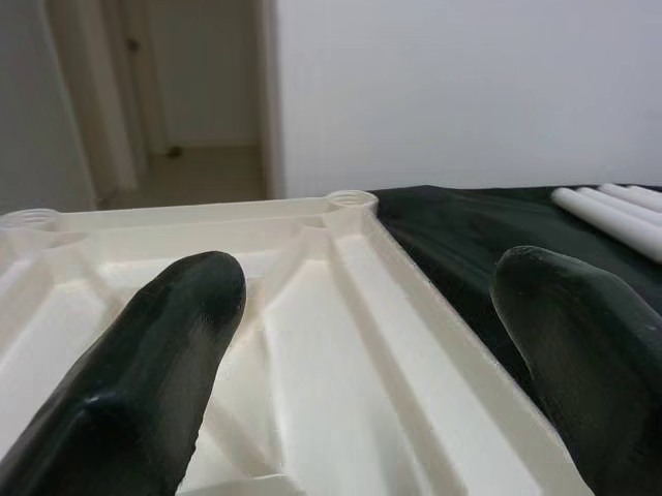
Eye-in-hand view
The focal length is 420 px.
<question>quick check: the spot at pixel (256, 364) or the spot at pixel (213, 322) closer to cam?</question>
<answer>The spot at pixel (213, 322)</answer>
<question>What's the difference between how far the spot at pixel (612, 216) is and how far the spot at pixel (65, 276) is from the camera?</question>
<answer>13.2 centimetres</answer>
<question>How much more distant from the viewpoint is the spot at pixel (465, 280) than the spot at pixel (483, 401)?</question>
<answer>14.2 centimetres</answer>
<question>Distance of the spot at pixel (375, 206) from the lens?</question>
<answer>48.0 centimetres</answer>
